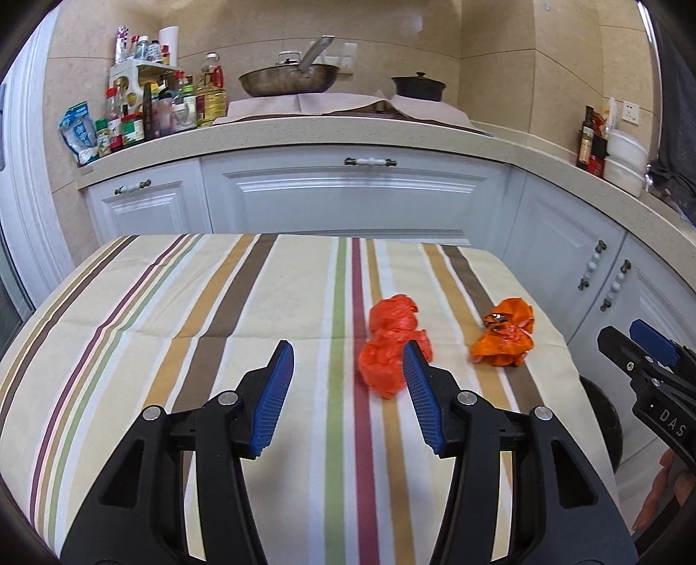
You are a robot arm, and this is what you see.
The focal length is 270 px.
Prompt: So is point (490,131) further from the camera than 0.5 m, would you say? Yes or no?
Response: yes

Prompt: Along the viewing direction, how far away is point (440,136) (m)?
Response: 0.534 m

Prompt: How far is point (376,328) from where the picture was taken (m)?
Response: 0.217 m

Prompt: Where along the depth axis is point (371,283), counting from the camera (m)?
Response: 0.316 m

Prompt: What's the camera's distance to point (410,214) (m)?
Response: 0.663 m

Prompt: How far does point (376,328) sit from point (229,263) (m)?
Response: 0.232 m

Prompt: Is point (229,263) further away from the camera than point (400,130)? Yes or no?
Response: no

Prompt: Estimate the true distance between point (371,283) and point (400,130). I need it in m.
Response: 0.400 m

